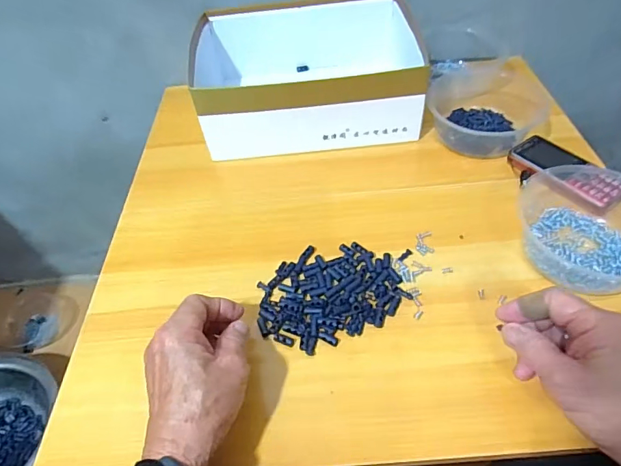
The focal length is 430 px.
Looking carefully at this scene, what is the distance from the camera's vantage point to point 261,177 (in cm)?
61.1

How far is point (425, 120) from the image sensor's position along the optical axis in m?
0.595

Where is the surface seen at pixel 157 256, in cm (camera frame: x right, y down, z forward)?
(-17.1, 2.6, 48.7)

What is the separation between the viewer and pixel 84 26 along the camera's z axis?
673mm

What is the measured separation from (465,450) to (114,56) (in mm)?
730

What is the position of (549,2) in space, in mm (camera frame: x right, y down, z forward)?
(375, -361, 668)

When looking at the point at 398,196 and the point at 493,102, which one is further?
the point at 493,102

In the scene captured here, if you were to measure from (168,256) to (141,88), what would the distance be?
1.255ft

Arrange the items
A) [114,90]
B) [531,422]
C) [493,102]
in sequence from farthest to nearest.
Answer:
[114,90] → [493,102] → [531,422]

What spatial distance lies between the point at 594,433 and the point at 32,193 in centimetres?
104.2

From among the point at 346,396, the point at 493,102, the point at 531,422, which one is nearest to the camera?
the point at 531,422

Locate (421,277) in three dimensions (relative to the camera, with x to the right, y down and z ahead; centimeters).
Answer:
(11.4, 4.6, 43.9)

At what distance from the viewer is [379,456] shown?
1.130 ft

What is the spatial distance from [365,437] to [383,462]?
0.075 feet

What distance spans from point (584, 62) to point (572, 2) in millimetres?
119

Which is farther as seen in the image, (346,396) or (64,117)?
(64,117)

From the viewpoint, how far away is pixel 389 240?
0.476m

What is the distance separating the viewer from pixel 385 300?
420 millimetres

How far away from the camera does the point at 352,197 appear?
54.2 centimetres

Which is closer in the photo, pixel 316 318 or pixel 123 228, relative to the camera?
pixel 316 318

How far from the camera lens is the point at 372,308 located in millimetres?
415

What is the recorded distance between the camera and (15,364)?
887mm

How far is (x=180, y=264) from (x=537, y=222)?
15.49 inches
